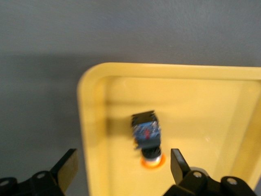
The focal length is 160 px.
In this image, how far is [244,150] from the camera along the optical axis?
9.93 inches

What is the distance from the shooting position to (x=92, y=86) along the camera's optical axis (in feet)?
0.59

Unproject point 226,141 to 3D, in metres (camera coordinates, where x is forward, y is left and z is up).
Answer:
(0.253, -0.153, -0.070)

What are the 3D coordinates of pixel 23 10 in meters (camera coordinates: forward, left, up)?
(0.176, 0.122, 0.099)

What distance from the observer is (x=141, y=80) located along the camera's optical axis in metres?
0.21

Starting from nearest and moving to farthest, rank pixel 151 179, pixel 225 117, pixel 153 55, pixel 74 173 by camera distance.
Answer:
1. pixel 74 173
2. pixel 153 55
3. pixel 225 117
4. pixel 151 179

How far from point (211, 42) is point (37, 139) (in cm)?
28.4

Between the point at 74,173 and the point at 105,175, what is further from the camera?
the point at 105,175

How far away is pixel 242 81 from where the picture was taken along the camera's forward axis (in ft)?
0.70

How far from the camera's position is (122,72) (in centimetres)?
17.5

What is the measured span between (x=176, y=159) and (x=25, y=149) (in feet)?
0.80

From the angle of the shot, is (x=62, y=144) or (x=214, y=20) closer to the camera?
(x=214, y=20)

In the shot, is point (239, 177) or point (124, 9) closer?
point (124, 9)

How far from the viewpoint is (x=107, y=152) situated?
0.25 m

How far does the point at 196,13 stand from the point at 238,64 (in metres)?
0.09

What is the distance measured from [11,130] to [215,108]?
0.31 m

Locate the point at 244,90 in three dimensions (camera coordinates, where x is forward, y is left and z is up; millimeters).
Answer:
(219, -159, 11)

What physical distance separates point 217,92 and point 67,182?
8.24 inches

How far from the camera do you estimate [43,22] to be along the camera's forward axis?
181mm

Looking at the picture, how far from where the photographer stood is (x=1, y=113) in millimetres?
226

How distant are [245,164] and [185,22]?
0.794 ft

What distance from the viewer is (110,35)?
7.42 inches

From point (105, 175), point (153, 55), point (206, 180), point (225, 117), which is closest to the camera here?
point (206, 180)
